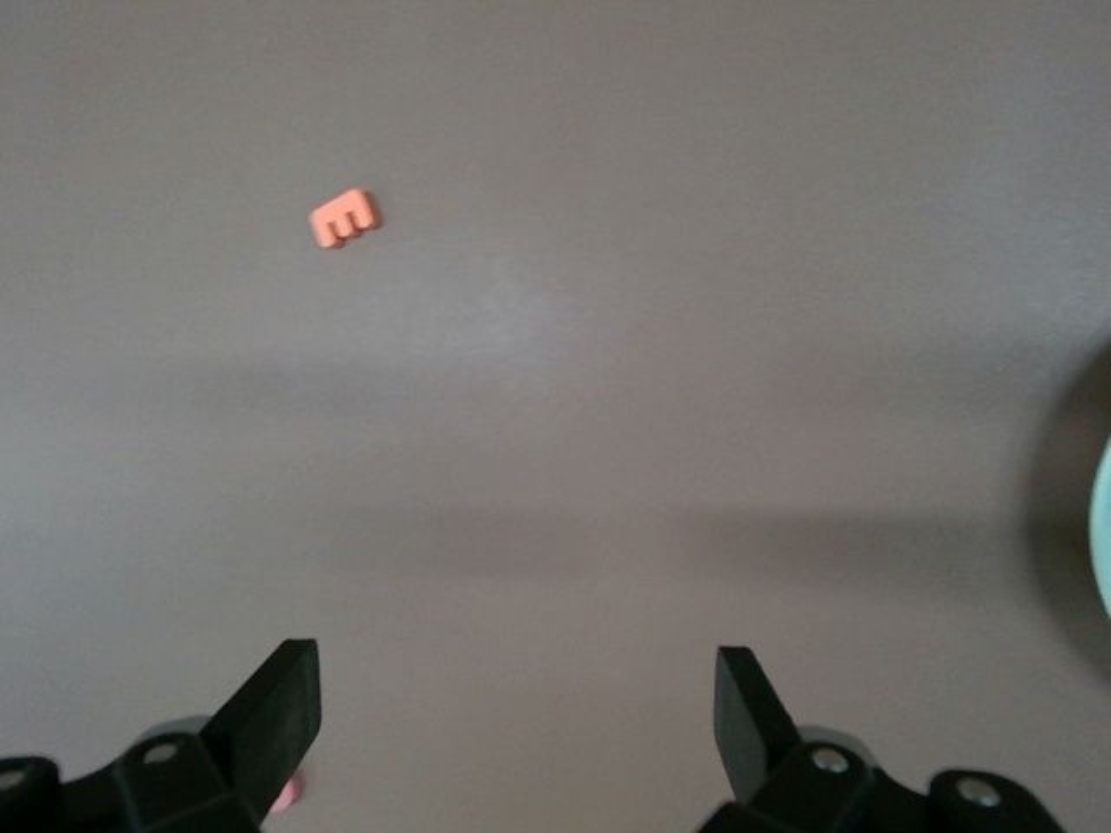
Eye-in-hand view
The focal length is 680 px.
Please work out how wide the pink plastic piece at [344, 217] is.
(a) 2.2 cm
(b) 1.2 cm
(a) 2.2 cm
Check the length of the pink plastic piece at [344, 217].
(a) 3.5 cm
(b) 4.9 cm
(a) 3.5 cm
